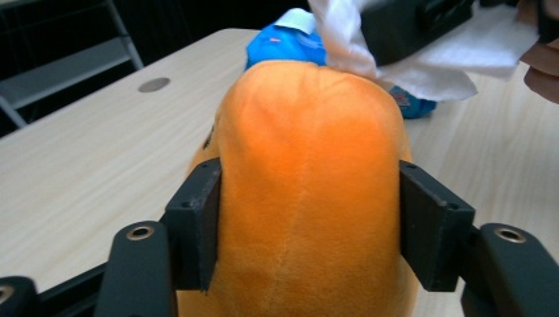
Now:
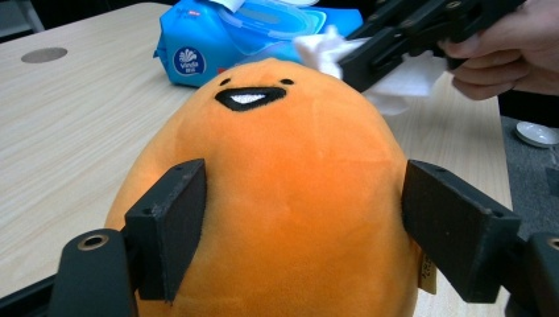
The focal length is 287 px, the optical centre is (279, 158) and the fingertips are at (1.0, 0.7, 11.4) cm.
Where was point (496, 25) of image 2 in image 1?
out of view
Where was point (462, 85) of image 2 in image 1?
[541, 79]
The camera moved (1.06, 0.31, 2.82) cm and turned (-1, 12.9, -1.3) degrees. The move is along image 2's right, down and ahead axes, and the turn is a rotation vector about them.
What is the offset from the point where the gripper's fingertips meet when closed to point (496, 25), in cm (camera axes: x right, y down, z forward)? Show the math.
In image 1: out of view, so can't triangulate
Estimated depth: about 16.2 cm
Right of the camera: about 12.4 cm
Down from the camera: about -7.6 cm
From the fingertips = (right, down, depth) - fingertips = (12.4, -7.6, 16.2) - (1.0, 0.7, 11.4) = (11.4, -8.3, 4.8) cm
Is that point where the fingertips would close? no
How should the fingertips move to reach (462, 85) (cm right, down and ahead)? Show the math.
In image 1: (541, 79)
Lens distortion: too large to triangulate
Estimated depth: about 21.8 cm
Right of the camera = (x - centre x) * depth / focal length = (462 - 279) * 21.8 / 287 = 13.9 cm
Down from the camera = (y - centre y) * depth / focal length = (85 - 158) * 21.8 / 287 = -5.5 cm
From the fingertips = (right, down, depth) - fingertips = (13.9, -5.5, 21.8) - (1.0, 0.7, 11.4) = (12.9, -6.2, 10.4) cm
Is that point where the fingertips would close? no
